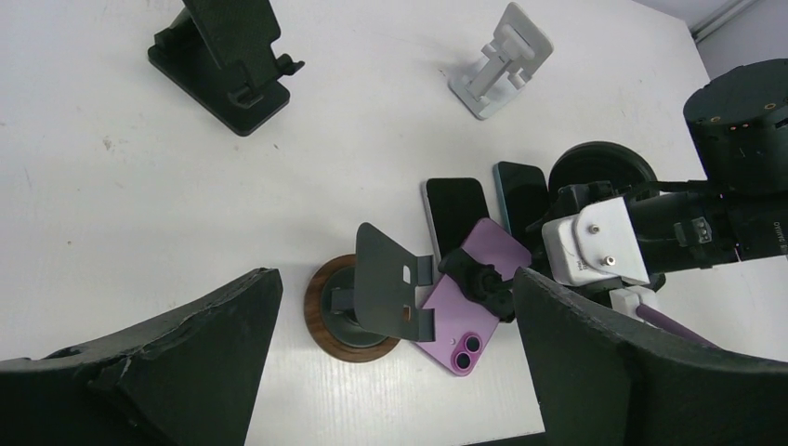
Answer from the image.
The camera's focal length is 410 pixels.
Operator: How far left or right should I steer the arm to line up with the wooden-based stand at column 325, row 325?
[A] left: 0.06 m [B] right: 0.06 m
Robot: A
Operator: How far should I advance the hand so its fingertips are level with the wooden-based stand?
[A] 0.05 m [B] 0.14 m [C] 0.07 m [D] 0.10 m
Robot: C
